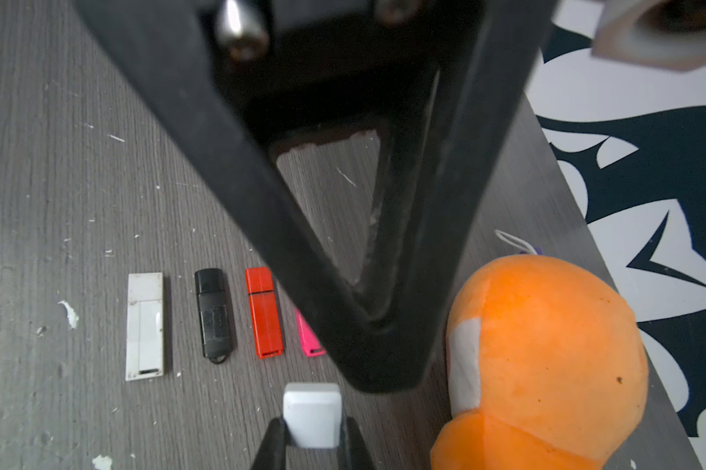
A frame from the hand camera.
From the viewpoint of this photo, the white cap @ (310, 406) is four inches away.
